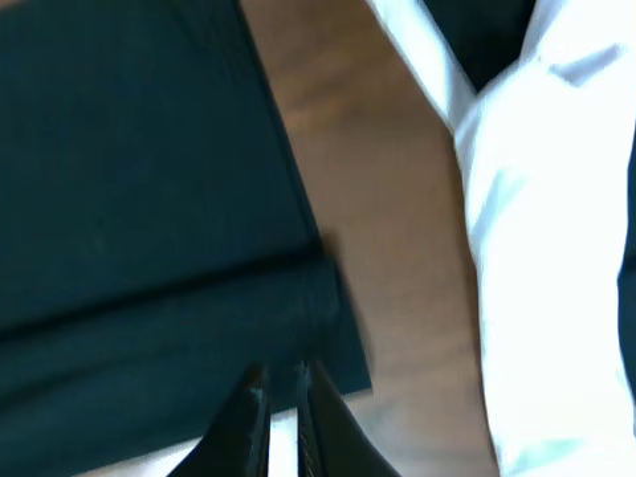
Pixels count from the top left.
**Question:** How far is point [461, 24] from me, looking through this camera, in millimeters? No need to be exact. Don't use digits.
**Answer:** two hundred fifty-five millimetres

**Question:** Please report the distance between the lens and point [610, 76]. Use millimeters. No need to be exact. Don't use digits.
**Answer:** two hundred nine millimetres

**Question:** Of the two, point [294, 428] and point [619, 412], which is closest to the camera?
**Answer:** point [619, 412]

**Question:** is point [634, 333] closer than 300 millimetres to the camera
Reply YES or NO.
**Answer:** YES

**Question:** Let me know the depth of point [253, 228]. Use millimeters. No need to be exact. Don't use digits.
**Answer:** two hundred sixty-five millimetres

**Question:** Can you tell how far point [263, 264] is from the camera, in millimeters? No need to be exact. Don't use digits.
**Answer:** two hundred sixty-six millimetres

